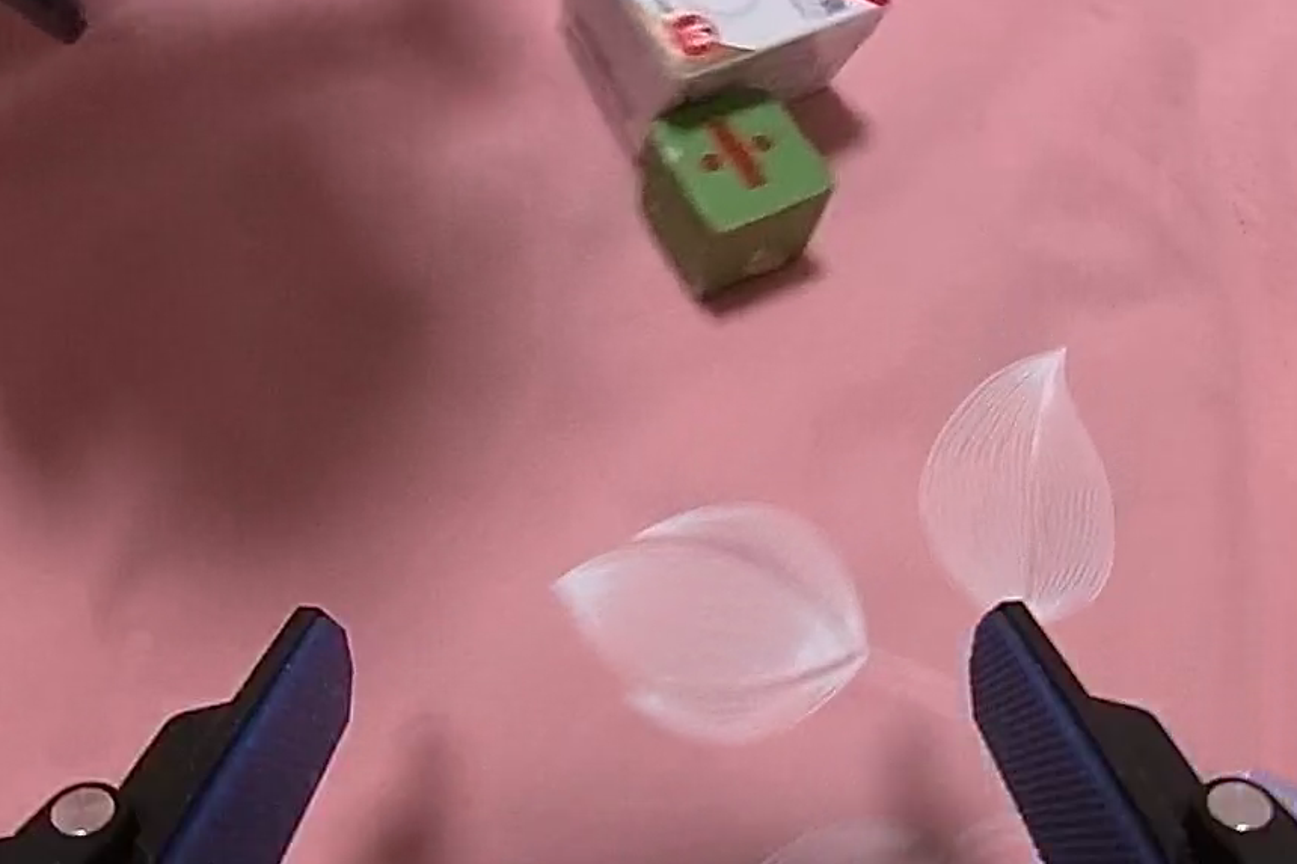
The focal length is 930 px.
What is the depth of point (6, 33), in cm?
18.3
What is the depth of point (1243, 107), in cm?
23.1
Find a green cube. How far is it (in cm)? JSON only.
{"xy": [739, 189], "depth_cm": 17.5}
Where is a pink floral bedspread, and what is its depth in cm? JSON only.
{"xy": [1272, 242], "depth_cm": 21.7}
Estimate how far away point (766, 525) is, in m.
0.177
